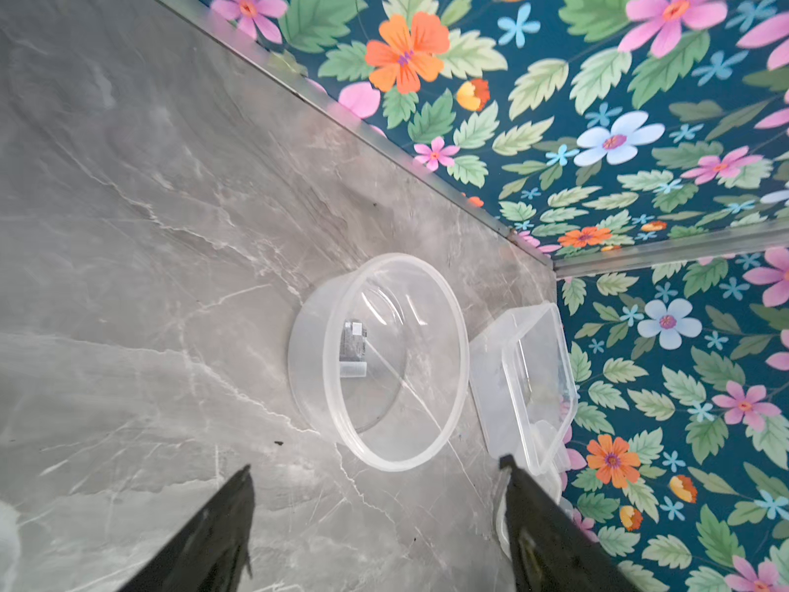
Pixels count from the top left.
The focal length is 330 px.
(1) side-to-side offset of the round tub near x=380, y=359 from fingertips
Use millimetres.
Solution: left: 6
(2) Project the fingertip-to-round tub near x=380, y=359 vector onto the approach axis: how long is it in millimetres?
Solution: 218
